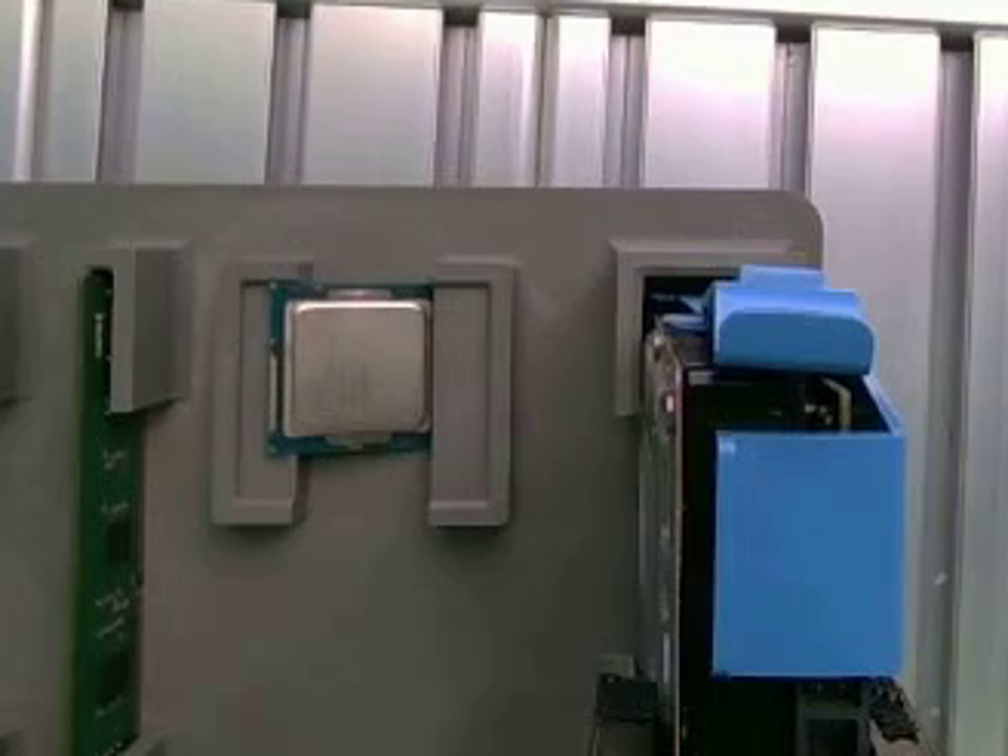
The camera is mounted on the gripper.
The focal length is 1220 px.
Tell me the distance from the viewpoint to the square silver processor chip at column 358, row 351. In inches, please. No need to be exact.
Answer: About 10 inches.
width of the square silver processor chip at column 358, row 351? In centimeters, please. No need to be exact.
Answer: About 3 centimeters.
